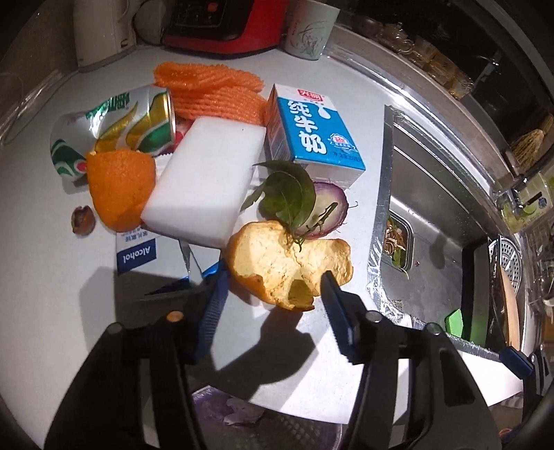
<question>How far from the camera would you say the orange peel at <284, 266> is?</question>
<answer>13.4 cm.</answer>
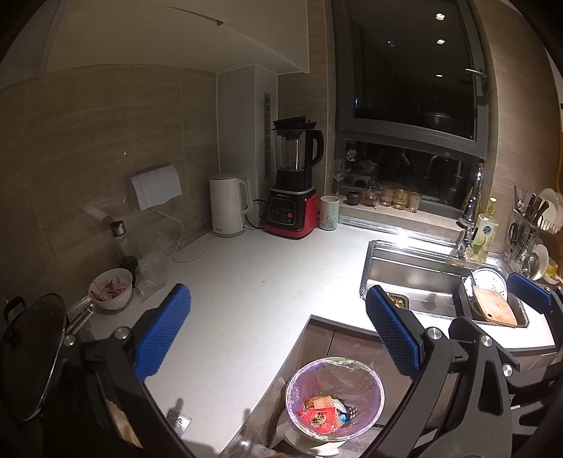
<question>How far from the camera would you say point <215, 332> is?</question>
<answer>46.6 cm.</answer>
